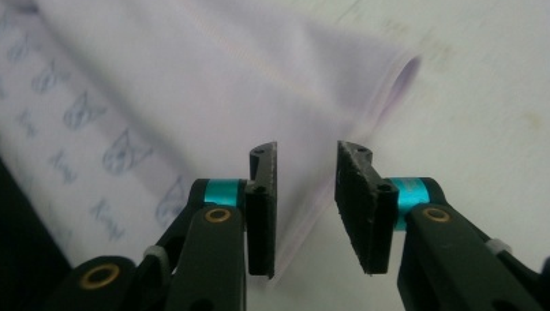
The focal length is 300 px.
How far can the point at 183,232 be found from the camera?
0.069m

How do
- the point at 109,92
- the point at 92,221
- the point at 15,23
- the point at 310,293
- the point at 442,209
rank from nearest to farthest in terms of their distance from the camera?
the point at 442,209, the point at 310,293, the point at 92,221, the point at 109,92, the point at 15,23

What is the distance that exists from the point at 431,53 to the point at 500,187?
8.6 cm

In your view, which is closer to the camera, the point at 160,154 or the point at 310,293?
the point at 310,293

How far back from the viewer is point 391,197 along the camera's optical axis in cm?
7.2

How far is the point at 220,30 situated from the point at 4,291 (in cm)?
18.4

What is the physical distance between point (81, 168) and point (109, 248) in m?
0.059

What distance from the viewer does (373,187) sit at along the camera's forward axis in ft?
0.244

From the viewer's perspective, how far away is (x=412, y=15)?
0.627 ft

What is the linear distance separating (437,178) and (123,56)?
0.195m

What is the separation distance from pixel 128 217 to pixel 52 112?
4.11 inches

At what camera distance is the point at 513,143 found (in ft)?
0.467

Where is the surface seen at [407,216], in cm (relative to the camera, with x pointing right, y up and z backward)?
(3.2, -1.5, -7.2)

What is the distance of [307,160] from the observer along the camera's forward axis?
0.136 meters

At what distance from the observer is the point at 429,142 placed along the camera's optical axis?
14.9cm

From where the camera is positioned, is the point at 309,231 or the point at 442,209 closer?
the point at 442,209

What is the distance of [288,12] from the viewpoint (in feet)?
0.629

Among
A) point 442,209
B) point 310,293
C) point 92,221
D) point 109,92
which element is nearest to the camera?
point 442,209

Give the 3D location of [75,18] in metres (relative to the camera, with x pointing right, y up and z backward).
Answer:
(-0.141, 0.097, -0.210)

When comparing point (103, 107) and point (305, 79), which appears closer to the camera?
point (305, 79)

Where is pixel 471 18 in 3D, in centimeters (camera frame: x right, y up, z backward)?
(12.2, 8.5, -18.3)

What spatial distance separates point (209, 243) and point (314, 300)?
8.3 cm

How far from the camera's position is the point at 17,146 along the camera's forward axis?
18.6cm
